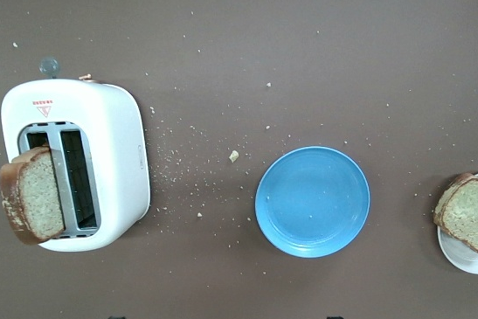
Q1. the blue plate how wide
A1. It measures about 19.6 cm.

